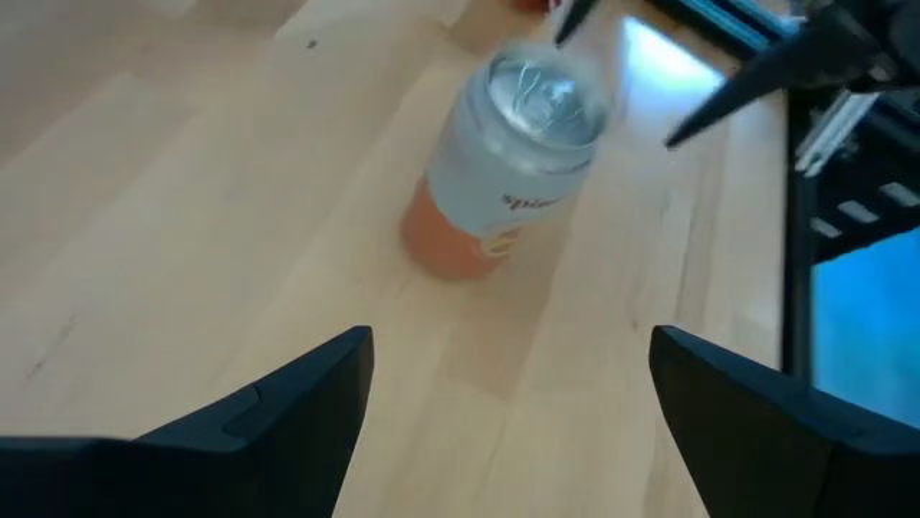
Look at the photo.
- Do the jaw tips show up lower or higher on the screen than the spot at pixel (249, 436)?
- In the image, the jaw tips appear higher than the spot at pixel (249, 436).
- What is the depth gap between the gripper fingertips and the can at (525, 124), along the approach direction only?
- Looks like 9.4 cm.
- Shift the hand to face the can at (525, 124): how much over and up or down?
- The move is 1.4 cm right and 4.4 cm up.
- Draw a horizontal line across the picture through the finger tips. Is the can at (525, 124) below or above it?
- In the picture, the can at (525, 124) is above the finger tips.
